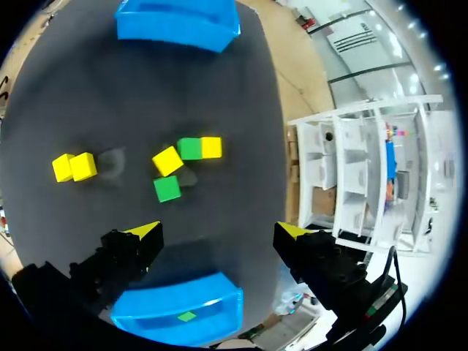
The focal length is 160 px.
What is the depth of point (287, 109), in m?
1.408
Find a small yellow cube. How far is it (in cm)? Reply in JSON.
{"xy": [212, 149], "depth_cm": 22.0}
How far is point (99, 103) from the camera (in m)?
0.160
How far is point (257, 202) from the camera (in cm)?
29.6
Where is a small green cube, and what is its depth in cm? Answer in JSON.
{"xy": [168, 190], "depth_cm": 19.1}
